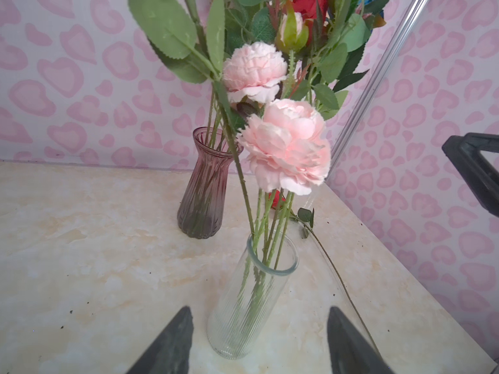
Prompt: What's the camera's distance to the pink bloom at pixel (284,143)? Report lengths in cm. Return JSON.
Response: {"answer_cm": 14.4}

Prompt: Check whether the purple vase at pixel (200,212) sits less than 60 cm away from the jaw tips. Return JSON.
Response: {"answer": true}

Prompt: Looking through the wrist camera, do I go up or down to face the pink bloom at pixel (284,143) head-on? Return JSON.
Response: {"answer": "up"}

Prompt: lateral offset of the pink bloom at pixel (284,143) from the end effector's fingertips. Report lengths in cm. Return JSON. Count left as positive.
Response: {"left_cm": -1.9}

